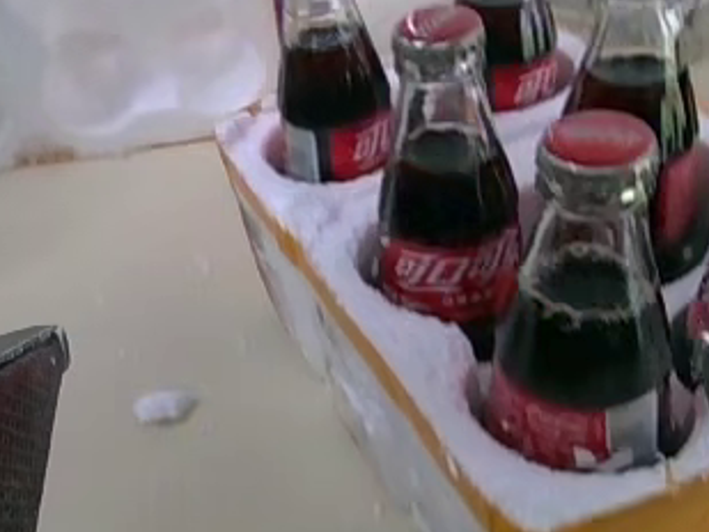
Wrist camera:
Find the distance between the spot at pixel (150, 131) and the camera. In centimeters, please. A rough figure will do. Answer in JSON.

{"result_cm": 59}

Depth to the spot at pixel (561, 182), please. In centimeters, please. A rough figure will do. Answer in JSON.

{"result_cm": 22}

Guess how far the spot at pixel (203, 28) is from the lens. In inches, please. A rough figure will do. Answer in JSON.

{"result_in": 22}

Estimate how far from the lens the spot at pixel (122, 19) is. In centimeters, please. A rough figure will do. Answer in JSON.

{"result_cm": 54}

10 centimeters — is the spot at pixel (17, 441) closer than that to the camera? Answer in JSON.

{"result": true}

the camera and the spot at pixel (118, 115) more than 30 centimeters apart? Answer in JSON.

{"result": true}

